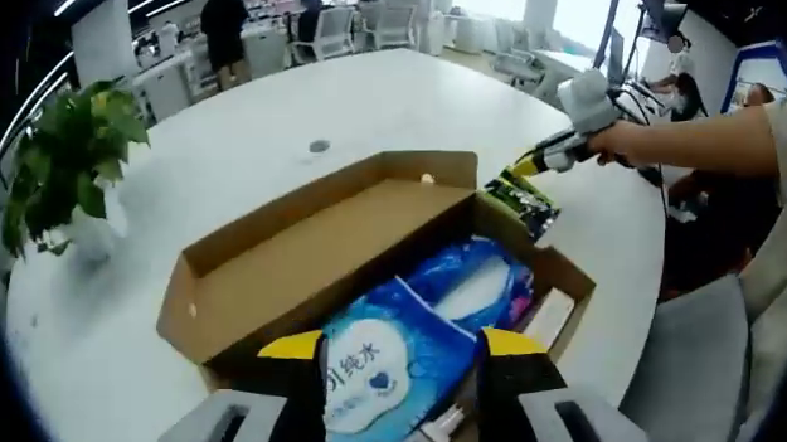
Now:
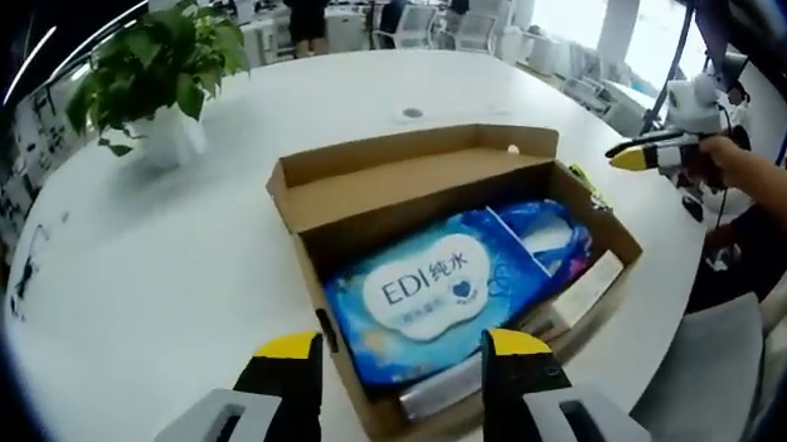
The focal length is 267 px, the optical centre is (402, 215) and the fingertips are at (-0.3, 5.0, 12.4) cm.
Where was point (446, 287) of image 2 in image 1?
[363, 382]
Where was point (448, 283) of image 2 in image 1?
[364, 377]
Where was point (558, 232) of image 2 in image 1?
[490, 278]
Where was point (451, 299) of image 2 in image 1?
[370, 392]
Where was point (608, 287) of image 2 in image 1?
[560, 331]
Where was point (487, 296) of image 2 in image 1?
[410, 383]
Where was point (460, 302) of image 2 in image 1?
[381, 394]
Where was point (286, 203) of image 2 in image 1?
[191, 316]
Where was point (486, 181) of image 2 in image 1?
[395, 246]
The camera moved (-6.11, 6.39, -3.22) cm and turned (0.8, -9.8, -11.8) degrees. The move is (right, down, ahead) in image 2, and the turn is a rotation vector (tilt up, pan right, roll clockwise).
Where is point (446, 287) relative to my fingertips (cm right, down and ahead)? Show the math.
Match in image 1: (363, 382)
Lens distortion: too large to triangulate
Estimated depth: about 20.7 cm
Right of the camera: about 3.5 cm
Down from the camera: about 5.8 cm
From the fingertips = (right, down, depth) - fingertips = (3.5, 5.8, 20.7) - (-0.3, 5.0, 12.4) = (3.8, 0.8, 8.3) cm
Would closing now pinch that exact spot? no
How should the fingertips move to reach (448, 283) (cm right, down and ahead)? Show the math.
Match in image 1: (364, 377)
Lens distortion: too large to triangulate
Estimated depth: about 20.8 cm
Right of the camera: about 3.7 cm
Down from the camera: about 5.5 cm
From the fingertips = (right, down, depth) - fingertips = (3.7, 5.5, 20.8) - (-0.3, 5.0, 12.4) = (4.0, 0.5, 8.4) cm
Would closing now pinch that exact spot? no
